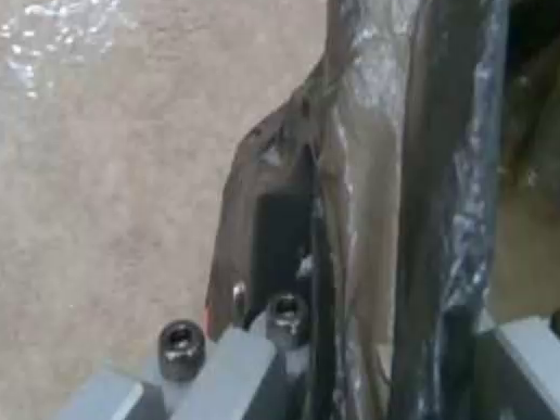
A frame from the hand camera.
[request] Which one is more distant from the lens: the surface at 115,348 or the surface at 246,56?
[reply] The surface at 246,56.
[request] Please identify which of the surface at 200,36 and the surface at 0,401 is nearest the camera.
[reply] The surface at 0,401.
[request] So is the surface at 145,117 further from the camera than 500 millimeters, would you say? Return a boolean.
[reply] False
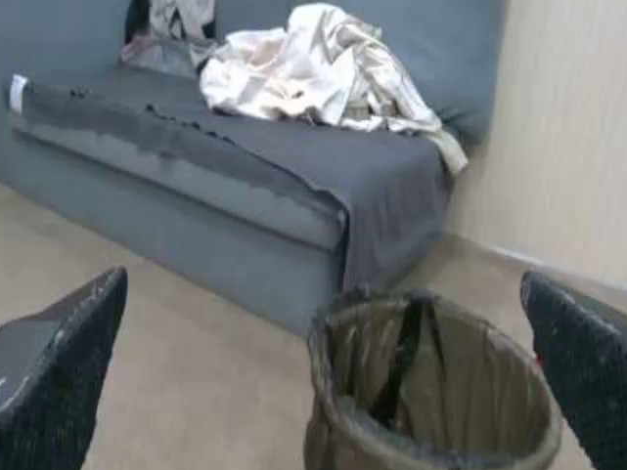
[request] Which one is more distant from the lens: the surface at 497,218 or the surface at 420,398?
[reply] The surface at 497,218.
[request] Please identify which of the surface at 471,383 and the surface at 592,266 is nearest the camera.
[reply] The surface at 471,383.
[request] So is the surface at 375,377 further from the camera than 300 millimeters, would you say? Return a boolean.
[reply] True
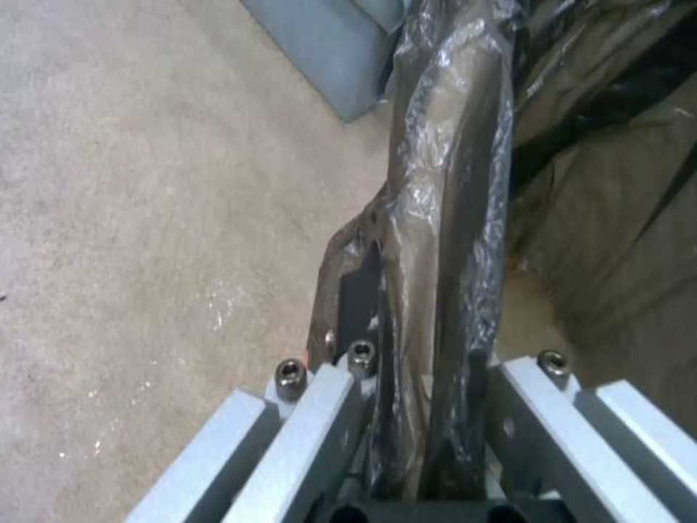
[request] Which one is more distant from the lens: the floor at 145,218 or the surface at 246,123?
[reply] The surface at 246,123.
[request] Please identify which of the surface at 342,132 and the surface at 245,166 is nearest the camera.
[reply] The surface at 245,166.
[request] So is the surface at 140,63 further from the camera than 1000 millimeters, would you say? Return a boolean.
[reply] False
